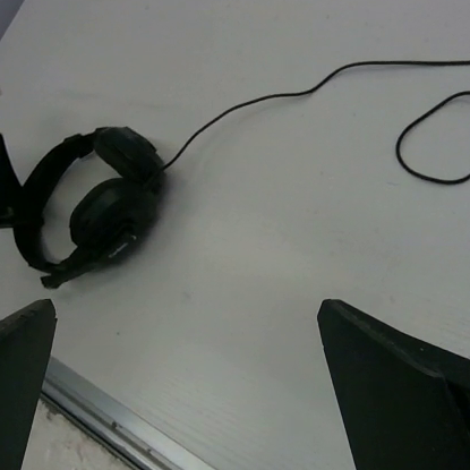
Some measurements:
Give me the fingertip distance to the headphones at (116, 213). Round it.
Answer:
approx. 28 centimetres
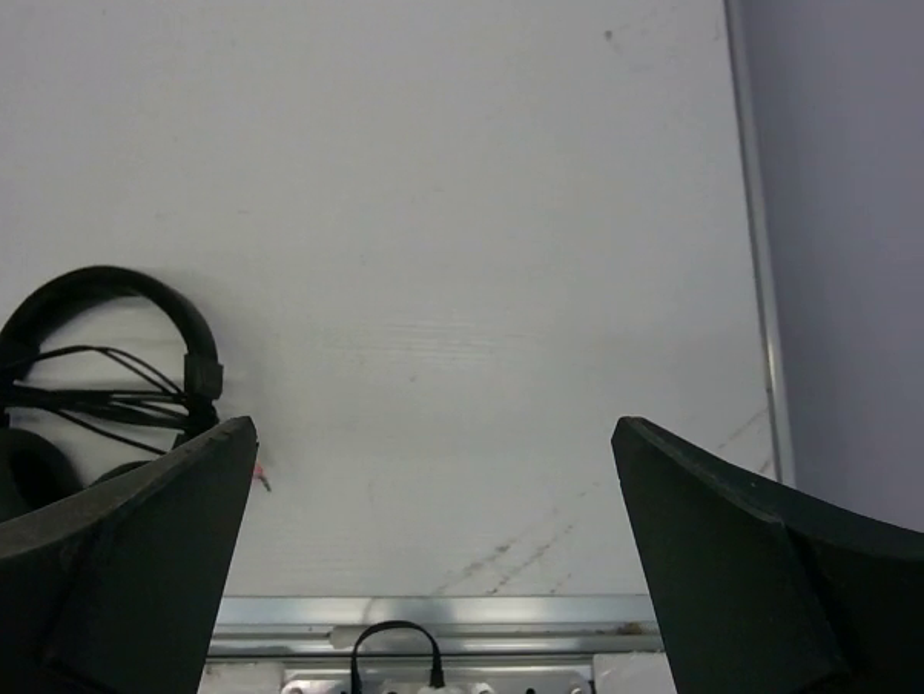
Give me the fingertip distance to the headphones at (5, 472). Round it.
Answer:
approx. 33 centimetres
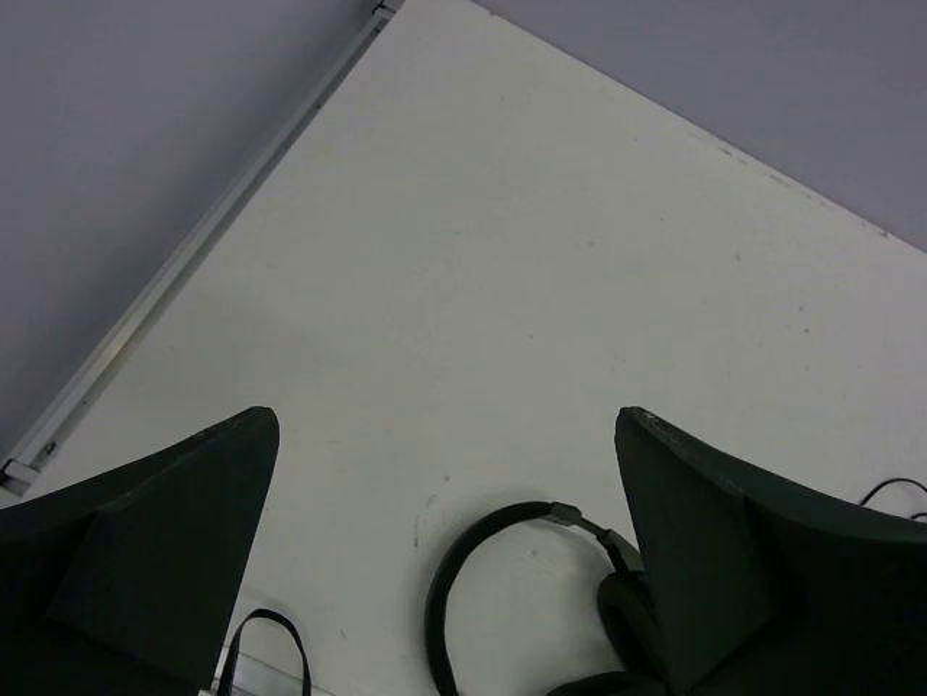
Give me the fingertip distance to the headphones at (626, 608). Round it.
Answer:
approx. 35 centimetres
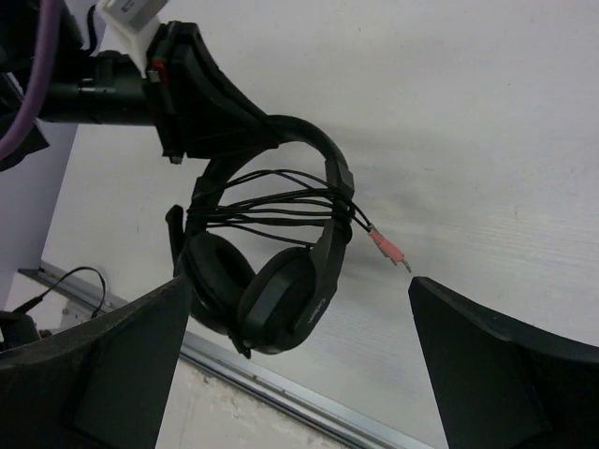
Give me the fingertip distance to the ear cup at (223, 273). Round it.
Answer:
approx. 16 centimetres
